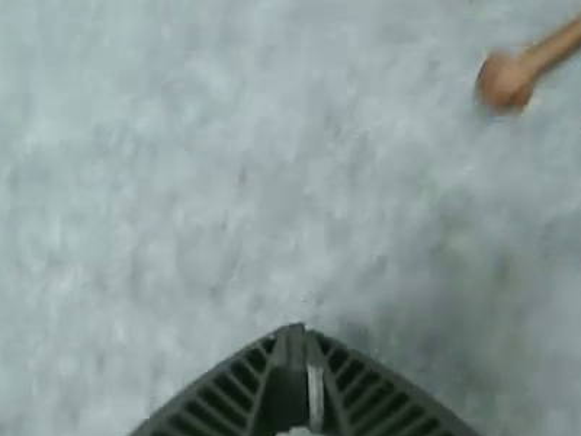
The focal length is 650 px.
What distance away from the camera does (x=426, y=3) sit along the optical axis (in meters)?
0.25

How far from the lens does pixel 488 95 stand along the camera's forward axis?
0.22 metres

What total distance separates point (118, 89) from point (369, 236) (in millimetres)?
104

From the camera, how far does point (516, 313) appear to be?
7.29 inches

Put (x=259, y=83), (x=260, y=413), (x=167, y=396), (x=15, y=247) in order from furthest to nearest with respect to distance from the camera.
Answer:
1. (x=259, y=83)
2. (x=15, y=247)
3. (x=167, y=396)
4. (x=260, y=413)

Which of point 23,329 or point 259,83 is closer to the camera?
point 23,329

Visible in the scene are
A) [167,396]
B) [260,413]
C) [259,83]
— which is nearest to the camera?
[260,413]

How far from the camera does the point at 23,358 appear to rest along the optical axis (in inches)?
7.44

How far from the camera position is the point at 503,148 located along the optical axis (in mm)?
213

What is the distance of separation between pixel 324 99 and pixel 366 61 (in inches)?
0.90

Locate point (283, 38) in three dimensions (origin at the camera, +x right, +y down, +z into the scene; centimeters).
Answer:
(-0.2, -6.6, 24.3)

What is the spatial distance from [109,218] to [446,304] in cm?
10.7

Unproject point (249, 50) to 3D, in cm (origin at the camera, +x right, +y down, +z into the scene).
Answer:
(-1.5, -6.1, 24.1)

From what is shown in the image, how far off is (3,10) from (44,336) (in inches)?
5.30

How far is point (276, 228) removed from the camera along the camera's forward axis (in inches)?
8.03

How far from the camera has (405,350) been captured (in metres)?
0.18

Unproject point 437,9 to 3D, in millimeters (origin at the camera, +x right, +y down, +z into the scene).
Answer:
(56, -78, 246)

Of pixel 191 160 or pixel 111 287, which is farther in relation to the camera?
pixel 191 160

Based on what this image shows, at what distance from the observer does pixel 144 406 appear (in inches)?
7.08

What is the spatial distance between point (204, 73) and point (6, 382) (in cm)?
11.9

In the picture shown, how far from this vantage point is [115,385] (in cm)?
18.3

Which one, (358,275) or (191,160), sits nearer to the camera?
(358,275)

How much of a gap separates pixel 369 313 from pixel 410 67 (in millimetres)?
95
